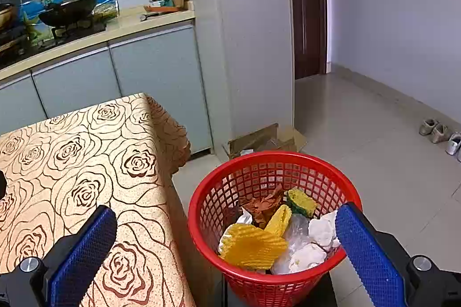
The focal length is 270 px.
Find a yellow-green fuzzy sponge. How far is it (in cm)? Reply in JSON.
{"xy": [298, 201], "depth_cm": 37.6}
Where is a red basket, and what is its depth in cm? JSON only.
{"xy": [251, 176], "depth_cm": 40.5}
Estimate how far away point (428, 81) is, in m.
1.49
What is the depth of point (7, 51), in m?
0.97
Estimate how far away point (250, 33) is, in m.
0.98
